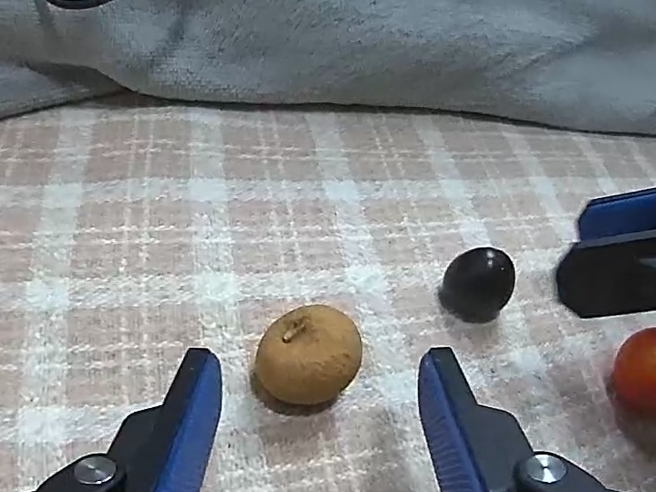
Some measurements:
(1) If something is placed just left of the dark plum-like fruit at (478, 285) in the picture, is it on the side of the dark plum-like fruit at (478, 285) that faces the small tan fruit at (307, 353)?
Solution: yes
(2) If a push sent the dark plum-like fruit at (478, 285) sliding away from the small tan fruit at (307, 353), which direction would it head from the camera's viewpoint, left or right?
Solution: right
